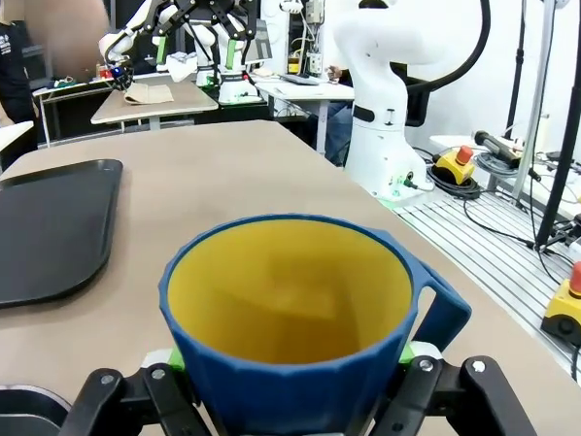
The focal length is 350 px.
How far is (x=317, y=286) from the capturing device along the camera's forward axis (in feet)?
0.444

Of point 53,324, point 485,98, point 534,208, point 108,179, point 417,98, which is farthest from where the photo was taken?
point 417,98

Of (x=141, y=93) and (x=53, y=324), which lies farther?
(x=141, y=93)

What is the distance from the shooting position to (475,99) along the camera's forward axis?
2.274 meters

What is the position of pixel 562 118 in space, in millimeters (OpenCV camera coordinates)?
(1528, -562, 1498)

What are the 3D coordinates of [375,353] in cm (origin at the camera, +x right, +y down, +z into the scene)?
(2.0, 3.1, 7.5)

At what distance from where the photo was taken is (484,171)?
0.861 m

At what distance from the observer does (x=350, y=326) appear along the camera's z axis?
0.430ft

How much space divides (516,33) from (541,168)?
1.578 m

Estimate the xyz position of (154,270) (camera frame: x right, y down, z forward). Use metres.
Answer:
(-0.119, 0.046, 0.291)

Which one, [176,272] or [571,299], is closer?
[176,272]

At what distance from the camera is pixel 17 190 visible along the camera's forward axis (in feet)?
1.414

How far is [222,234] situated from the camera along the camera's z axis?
0.391 ft

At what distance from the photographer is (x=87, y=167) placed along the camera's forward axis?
0.496 metres

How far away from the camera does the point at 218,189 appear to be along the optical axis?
44.3cm

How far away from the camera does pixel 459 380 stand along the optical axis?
3.66 inches

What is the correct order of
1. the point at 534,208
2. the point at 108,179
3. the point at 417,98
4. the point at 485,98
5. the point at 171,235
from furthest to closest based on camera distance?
the point at 417,98, the point at 485,98, the point at 534,208, the point at 108,179, the point at 171,235

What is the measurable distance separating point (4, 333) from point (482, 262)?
66.7cm

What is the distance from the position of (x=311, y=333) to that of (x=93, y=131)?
14.899 ft

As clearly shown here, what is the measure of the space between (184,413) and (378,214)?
1.134 ft

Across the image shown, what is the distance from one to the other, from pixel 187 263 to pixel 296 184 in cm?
36.8

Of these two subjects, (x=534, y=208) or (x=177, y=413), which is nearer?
(x=177, y=413)

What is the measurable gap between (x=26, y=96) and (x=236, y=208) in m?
2.004
